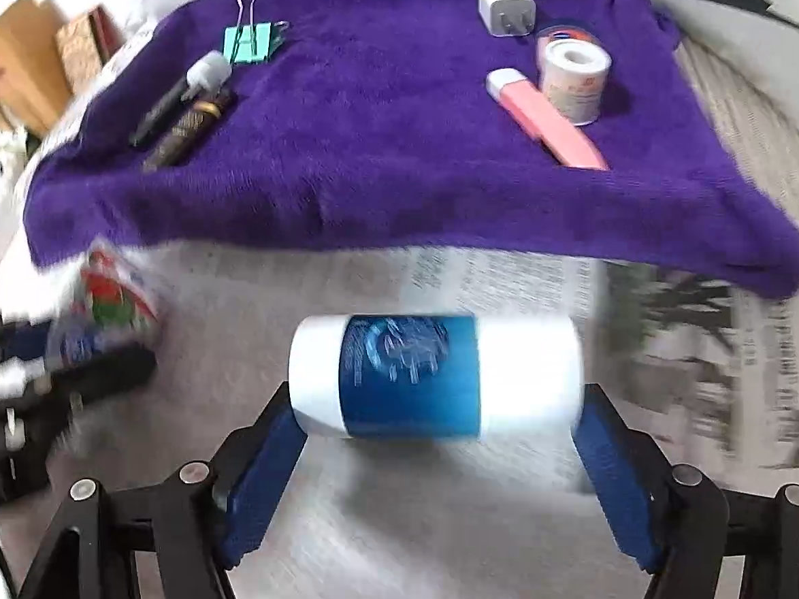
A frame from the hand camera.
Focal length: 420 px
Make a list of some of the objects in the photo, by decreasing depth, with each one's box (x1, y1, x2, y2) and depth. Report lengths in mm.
- black tube: [143, 87, 235, 172], 188 mm
- pink utility knife: [487, 68, 609, 171], 163 mm
- white tape roll: [541, 39, 612, 126], 151 mm

